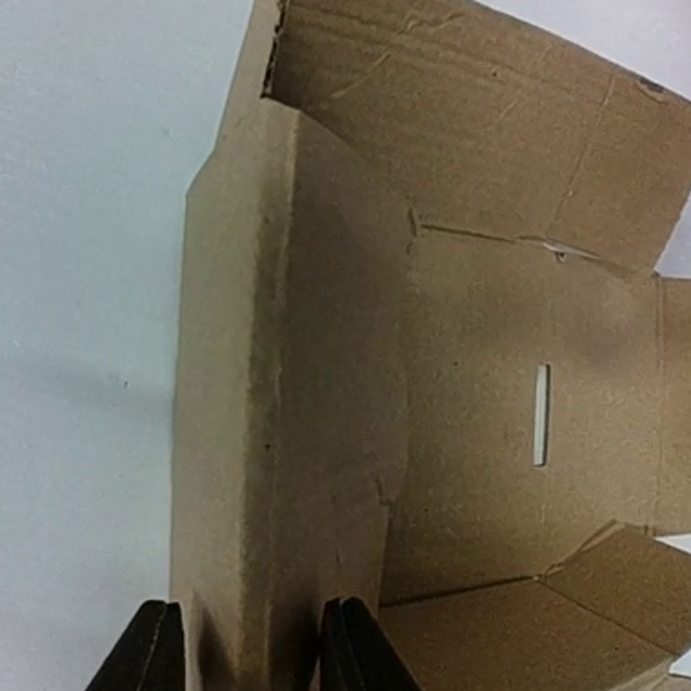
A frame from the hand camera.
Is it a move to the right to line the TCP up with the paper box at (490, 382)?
Yep.
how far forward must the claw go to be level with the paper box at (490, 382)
Around 8 cm to go.
